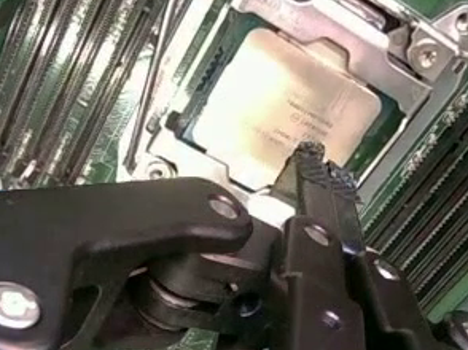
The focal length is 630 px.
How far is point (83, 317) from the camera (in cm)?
9.6
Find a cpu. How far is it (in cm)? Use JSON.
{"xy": [288, 104], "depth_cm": 17.5}
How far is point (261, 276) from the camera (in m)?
0.113
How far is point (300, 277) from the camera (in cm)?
10.2
